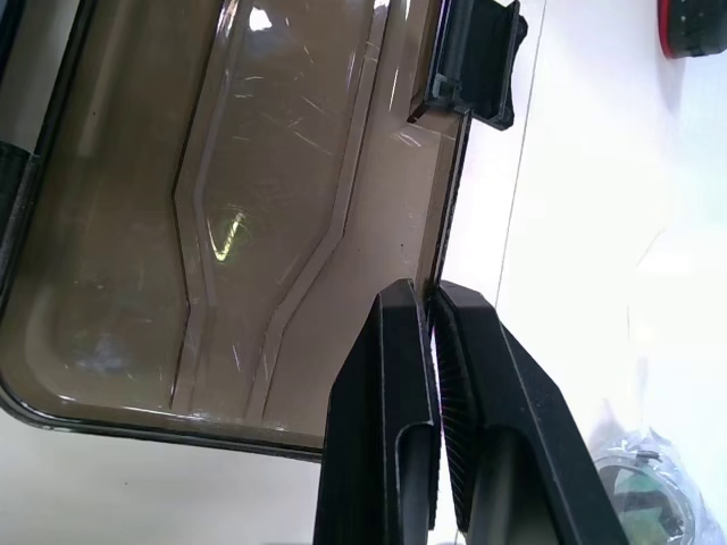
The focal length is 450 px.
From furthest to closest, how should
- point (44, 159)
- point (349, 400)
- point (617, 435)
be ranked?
point (617, 435) → point (44, 159) → point (349, 400)

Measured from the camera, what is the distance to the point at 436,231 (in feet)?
0.362

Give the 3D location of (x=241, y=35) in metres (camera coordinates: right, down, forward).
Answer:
(-0.028, -0.056, 0.106)

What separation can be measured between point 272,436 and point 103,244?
0.056 meters

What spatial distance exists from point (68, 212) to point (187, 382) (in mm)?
43

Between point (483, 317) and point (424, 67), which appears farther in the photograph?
point (424, 67)

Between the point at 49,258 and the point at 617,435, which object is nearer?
the point at 49,258

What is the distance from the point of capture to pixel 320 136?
0.363 ft

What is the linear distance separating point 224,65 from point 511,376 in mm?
91

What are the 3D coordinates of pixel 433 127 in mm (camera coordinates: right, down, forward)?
(19, -36, 113)

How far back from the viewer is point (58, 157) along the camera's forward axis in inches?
3.55

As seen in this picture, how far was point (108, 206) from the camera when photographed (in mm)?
94

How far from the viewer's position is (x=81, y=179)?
92 mm

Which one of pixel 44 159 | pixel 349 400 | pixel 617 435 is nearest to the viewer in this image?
pixel 349 400

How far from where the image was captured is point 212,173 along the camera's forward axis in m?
0.102

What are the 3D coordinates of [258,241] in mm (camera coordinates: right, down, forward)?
(-23, -7, 105)

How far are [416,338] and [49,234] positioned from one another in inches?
2.98

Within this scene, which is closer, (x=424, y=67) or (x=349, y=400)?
(x=349, y=400)

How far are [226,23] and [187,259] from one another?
2.22 inches

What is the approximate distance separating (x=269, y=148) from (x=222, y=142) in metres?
0.011

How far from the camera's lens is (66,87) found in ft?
0.299

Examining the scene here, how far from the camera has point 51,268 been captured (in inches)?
3.52

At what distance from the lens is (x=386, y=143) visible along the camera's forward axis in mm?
112
